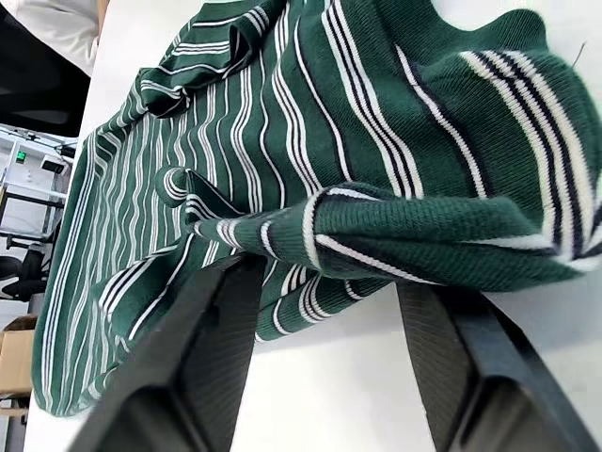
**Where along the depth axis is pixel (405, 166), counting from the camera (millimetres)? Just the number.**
100

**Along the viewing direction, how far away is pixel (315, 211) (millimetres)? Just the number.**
64

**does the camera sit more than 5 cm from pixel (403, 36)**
Yes

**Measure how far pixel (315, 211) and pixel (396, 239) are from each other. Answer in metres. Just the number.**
0.019

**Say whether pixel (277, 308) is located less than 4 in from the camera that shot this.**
No

